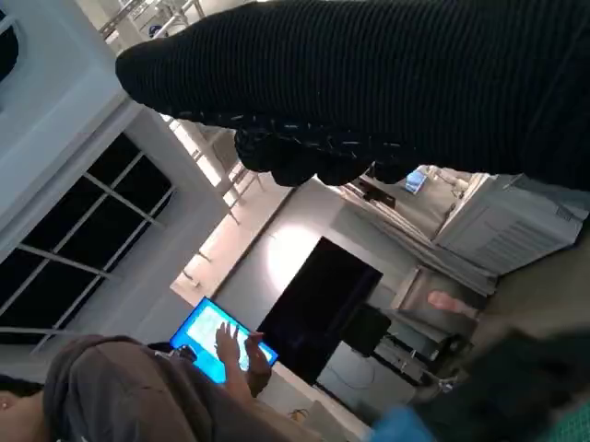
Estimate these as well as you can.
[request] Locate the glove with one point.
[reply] (369,83)
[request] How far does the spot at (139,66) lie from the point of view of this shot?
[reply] 8.4 centimetres
